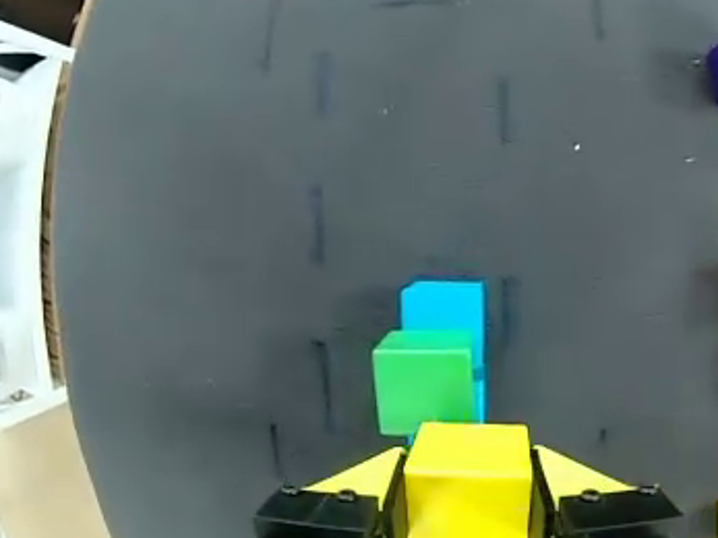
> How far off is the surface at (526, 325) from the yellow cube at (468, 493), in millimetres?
Straight line: 103 millimetres.
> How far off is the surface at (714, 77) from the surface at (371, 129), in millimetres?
Straight line: 168 millimetres.
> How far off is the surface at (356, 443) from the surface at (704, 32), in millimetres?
Straight line: 272 millimetres.
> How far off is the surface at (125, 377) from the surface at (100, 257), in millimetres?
Straight line: 75 millimetres.
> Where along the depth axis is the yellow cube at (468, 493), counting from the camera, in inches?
Approximately 3.5 inches.
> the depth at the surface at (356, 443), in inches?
Around 7.9 inches.
